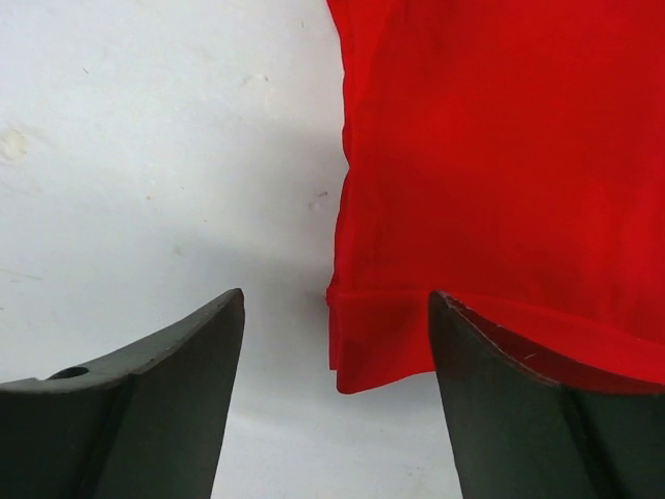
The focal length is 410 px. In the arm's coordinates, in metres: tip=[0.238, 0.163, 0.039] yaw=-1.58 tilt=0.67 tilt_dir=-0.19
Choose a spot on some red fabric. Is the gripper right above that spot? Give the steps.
Red fabric: at (504, 129)
Going straight down, the gripper lands at: (324, 274)
Error right in the picture ≈ 0.073 m
Error up in the picture ≈ 0.061 m
Picture right, in the arm's axes = (cos(yaw), sin(yaw)) = (cos(-1.58), sin(-1.58)) = (-0.009, -1.000)
Picture up, in the arm's axes = (-sin(yaw), cos(yaw)) = (1.000, -0.009)
Move = error right × picture right + error up × picture up = 0.073 × (-0.009, -1.000) + 0.061 × (1.000, -0.009) = (0.060, -0.074) m
Goal = tip + move = (0.238, 0.163) + (0.060, -0.074) = (0.298, 0.089) m
Length of the move = √(0.060² + (-0.074)²) = 0.095 m
Lined up (within 0.02 m)? 0.095 ≥ 0.02, so no
